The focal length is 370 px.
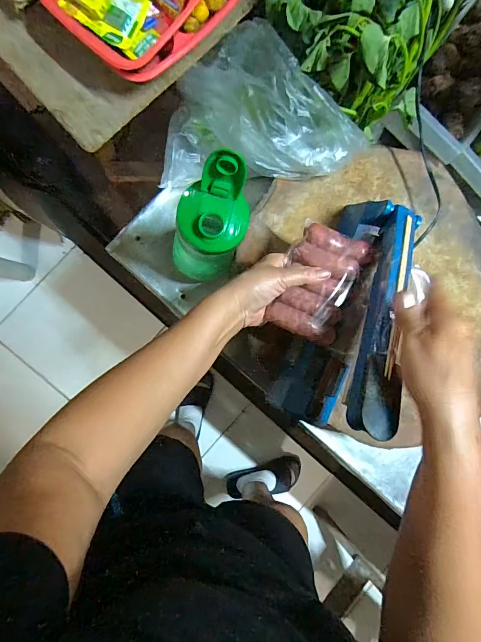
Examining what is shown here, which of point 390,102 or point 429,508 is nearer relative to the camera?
point 429,508

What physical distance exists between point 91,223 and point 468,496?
4.068ft

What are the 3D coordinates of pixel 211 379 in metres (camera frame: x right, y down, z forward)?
(-0.099, 0.197, 1.235)

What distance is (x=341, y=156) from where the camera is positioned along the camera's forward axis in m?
0.472

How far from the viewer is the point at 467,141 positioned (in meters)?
0.519

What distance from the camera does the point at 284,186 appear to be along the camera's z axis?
512mm

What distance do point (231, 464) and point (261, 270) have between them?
99.0 centimetres

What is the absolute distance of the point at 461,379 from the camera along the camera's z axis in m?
0.285

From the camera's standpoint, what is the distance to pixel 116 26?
1.270ft

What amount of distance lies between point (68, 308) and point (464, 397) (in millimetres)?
1201

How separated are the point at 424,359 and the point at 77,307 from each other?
116.6 centimetres

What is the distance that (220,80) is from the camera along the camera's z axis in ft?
1.584

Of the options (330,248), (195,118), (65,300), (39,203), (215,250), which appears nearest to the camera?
(215,250)

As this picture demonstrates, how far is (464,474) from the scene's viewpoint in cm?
27.4

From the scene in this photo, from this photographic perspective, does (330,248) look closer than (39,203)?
Yes

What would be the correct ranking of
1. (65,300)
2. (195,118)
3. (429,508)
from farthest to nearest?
(65,300)
(195,118)
(429,508)

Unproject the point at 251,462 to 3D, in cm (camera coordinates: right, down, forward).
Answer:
(3.6, 47.9, 124.1)

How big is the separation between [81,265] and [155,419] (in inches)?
38.97

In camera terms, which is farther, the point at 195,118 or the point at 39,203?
the point at 39,203

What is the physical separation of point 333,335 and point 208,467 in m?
0.952

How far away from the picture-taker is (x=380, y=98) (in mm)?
460

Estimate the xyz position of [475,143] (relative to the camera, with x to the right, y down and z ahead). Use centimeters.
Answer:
(34.3, -25.8, 53.5)

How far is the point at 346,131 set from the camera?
0.456 m
